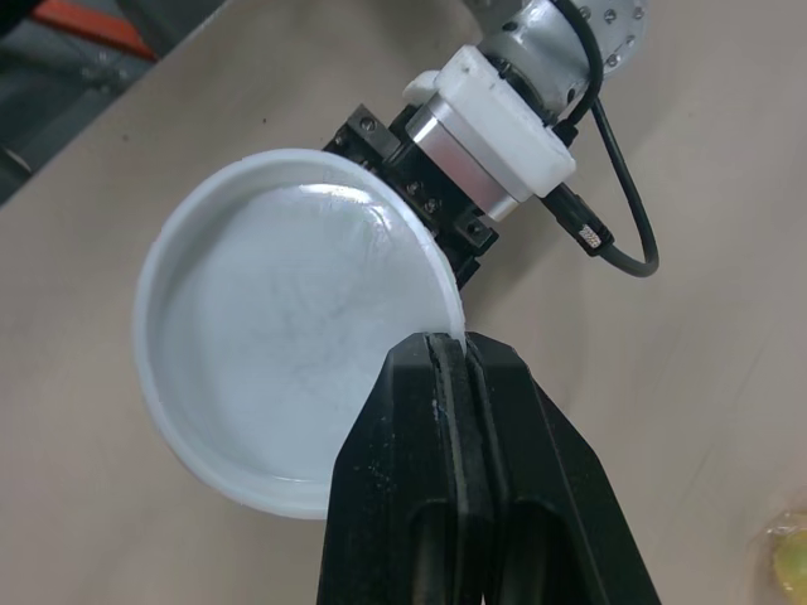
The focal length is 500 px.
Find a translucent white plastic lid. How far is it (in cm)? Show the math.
Location: (293, 270)
Edges: (177, 456), (386, 187)
Size in pixels = √((386 - 177)² + (456 - 187)²) = 341 px
Actual size ≈ 7.0 cm
Depth = focal length × actual size / size in pixels = 500 × 7.0 / 341 = 10.3 cm
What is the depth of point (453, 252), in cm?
17.1
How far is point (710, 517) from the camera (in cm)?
31.7
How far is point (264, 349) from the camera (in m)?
0.111
